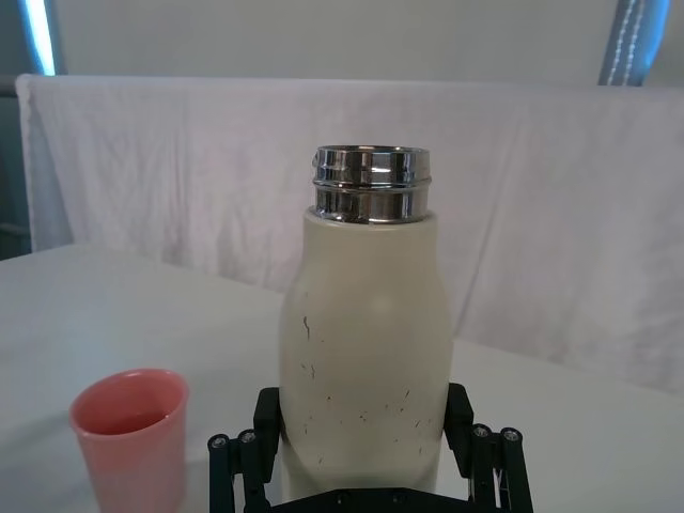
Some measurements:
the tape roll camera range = Not in this picture
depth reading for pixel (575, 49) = 657 millimeters
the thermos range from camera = 135 millimeters
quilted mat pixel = Not found
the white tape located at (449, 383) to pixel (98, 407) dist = Not found
